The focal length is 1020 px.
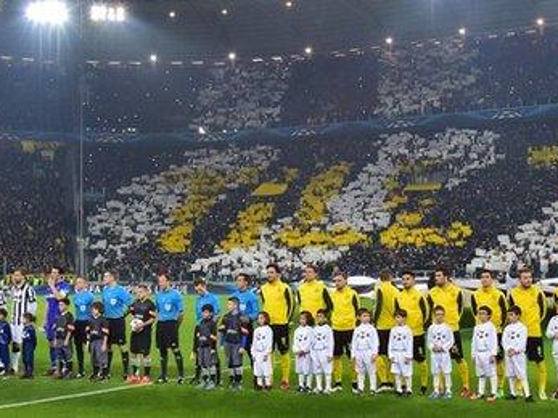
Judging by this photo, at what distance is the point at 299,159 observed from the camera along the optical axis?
61.7 metres

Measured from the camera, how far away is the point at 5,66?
62.5m

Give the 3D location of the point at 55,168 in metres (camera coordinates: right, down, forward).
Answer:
(-14.13, -2.60, 63.65)

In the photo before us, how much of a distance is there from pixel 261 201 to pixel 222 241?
4.03 m

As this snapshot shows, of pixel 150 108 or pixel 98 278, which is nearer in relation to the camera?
pixel 98 278

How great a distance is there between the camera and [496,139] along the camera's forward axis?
56.7 metres

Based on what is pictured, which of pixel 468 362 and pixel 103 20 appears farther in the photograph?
pixel 103 20

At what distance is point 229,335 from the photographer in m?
18.5

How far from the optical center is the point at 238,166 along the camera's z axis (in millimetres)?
62613

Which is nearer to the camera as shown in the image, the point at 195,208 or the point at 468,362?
the point at 468,362

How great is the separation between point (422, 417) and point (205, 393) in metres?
4.19

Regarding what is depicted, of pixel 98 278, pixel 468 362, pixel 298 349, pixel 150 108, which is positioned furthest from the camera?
pixel 150 108

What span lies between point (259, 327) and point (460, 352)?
352 centimetres

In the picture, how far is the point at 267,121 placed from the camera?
62833 mm

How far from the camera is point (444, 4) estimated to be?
5672 centimetres

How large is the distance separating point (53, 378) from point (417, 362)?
23.5 ft

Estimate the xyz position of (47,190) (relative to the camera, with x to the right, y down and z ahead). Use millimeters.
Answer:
(-14158, -1132, 61523)

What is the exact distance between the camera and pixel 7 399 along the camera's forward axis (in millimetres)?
17338

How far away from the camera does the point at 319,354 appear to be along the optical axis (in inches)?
692

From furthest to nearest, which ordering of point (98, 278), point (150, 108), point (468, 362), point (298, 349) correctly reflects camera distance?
point (150, 108)
point (98, 278)
point (468, 362)
point (298, 349)

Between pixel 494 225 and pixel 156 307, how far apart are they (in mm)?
33435

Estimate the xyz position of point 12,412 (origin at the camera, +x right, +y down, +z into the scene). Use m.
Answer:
(-4.23, 3.22, 15.91)

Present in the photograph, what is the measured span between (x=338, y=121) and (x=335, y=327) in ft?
140
